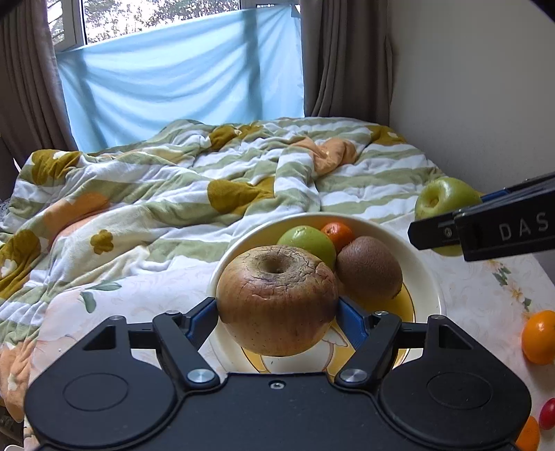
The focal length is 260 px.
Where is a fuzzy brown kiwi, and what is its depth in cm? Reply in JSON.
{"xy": [369, 272], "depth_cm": 19.8}
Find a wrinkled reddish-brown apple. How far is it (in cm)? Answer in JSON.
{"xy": [277, 298], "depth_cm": 11.4}
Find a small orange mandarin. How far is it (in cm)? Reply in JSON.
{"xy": [338, 232], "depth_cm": 23.3}
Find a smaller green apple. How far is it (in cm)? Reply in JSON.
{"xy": [307, 240], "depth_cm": 20.8}
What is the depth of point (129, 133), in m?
1.131
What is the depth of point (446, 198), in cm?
12.3
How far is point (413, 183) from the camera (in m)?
0.673
